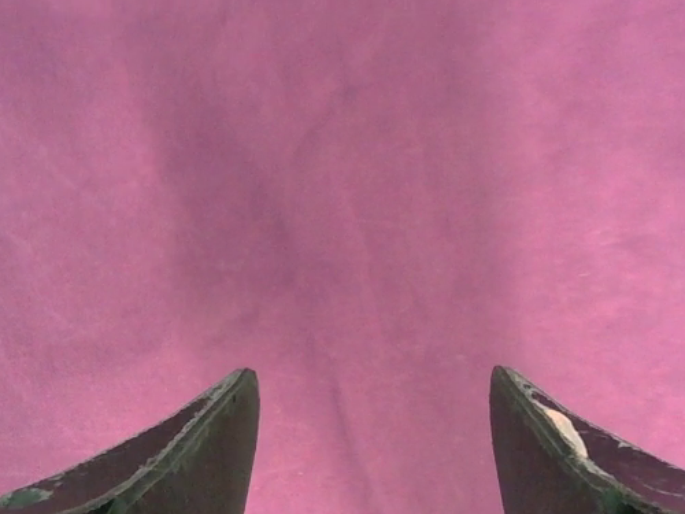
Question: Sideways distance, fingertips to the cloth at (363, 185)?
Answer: 0.3 cm to the left

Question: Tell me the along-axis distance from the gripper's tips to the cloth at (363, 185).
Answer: Approximately 7.9 cm

